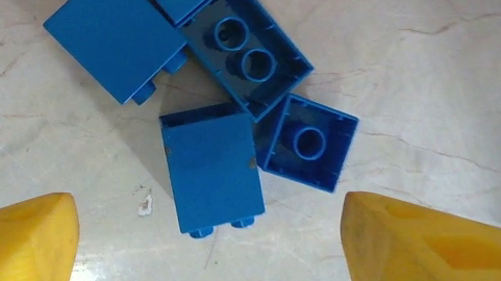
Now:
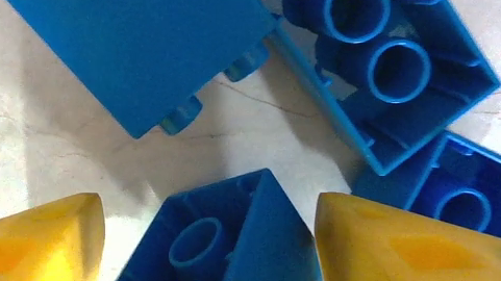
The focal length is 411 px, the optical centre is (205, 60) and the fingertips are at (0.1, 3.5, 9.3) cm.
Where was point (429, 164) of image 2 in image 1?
[283, 113]
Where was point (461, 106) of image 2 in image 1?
[295, 81]
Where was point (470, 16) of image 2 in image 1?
[312, 34]
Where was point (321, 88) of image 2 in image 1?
[216, 76]
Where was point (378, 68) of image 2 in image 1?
[247, 64]
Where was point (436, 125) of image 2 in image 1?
[283, 92]
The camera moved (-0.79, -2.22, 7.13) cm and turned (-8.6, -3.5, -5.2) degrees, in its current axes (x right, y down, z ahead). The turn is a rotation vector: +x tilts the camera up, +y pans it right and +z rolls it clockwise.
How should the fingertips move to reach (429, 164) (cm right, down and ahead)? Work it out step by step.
Same point in image 1: (283, 113)
Lens distortion: small
With the camera's turn undone = (283, 113) rotated by (8.6, 3.5, 5.2) degrees = (306, 59)
Shift in x = 306 − 429 = -123 px
Pixels from centre = 306 − 205 = 101 px
Depth = (focal length × move right − pixels from centre × move ahead) ÷ shift = (411 × (-0.79) − 101 × 7.13) ÷ (-123) = (-324.69 − 720.13) ÷ (-123) = -1044.82 ÷ (-123) = 8.5 cm
Right of the camera = (x − centre x) × depth ÷ focal length = (429 − 205) × 8.5 ÷ 411 = 4.6 cm
Down from the camera = (y − centre y) × depth ÷ focal length = (164 − 60) × 8.5 ÷ 411 = 2.2 cm
Offset = (right, down, depth) − fingertips = (4.6, 2.2, 8.5) − (0.1, 3.5, 9.3) = (4.5, -1.3, -0.8) cm
Between the fingers? maybe
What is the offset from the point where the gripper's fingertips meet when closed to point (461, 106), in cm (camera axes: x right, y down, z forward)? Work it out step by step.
Same point in image 1: (295, 81)
Lens distortion: small
With the camera's turn undone = (295, 81) rotated by (8.6, 3.5, 5.2) degrees = (322, 28)
Shift in x = 322 − 461 = -139 px
Pixels from centre = 322 − 205 = 117 px
Depth = (focal length × move right − pixels from centre × move ahead) ÷ shift = (411 × (-0.79) − 117 × 7.13) ÷ (-139) = (-324.69 − 834.21) ÷ (-139) = -1158.9 ÷ (-139) = 8.3 cm
Right of the camera = (x − centre x) × depth ÷ focal length = (461 − 205) × 8.3 ÷ 411 = 5.2 cm
Down from the camera = (y − centre y) × depth ÷ focal length = (106 − 60) × 8.3 ÷ 411 = 0.9 cm
Offset = (right, down, depth) − fingertips = (5.2, 0.9, 8.3) − (0.1, 3.5, 9.3) = (5.1, -2.6, -1.0) cm
Between the fingers? no
